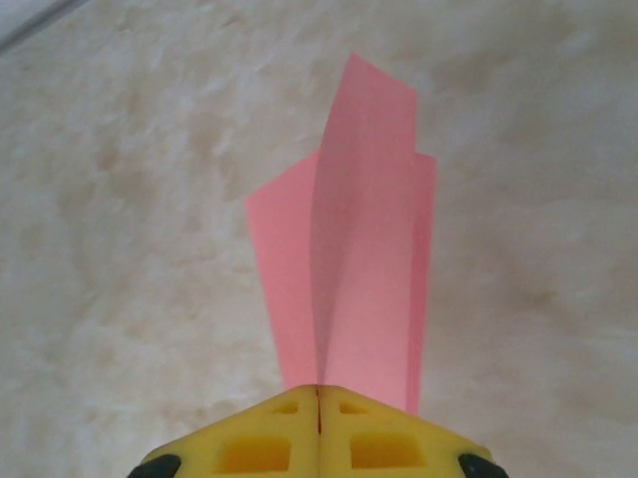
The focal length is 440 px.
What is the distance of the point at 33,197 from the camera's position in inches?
19.19

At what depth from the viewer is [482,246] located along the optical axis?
0.745 feet

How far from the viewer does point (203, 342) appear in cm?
31.7

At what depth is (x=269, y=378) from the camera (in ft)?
0.926

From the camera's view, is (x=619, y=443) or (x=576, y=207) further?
(x=576, y=207)

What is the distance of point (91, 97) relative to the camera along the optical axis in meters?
0.457

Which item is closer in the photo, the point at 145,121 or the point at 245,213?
the point at 245,213

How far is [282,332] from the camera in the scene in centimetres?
28.3

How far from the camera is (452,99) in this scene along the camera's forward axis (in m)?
0.249

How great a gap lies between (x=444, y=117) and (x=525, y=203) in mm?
68

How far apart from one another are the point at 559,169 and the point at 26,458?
51.1 centimetres

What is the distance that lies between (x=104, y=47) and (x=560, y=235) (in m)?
0.471

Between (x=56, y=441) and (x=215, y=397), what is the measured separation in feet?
0.673

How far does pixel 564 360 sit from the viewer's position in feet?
0.655

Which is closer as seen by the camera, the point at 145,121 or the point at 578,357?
the point at 578,357

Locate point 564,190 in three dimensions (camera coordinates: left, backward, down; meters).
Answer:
(-0.119, -0.212, -0.024)

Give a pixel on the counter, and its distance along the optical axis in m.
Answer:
[93, 252], 0.409 m

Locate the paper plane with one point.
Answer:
[358, 274]

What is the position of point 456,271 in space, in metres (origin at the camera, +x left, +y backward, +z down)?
(-0.073, -0.232, 0.017)
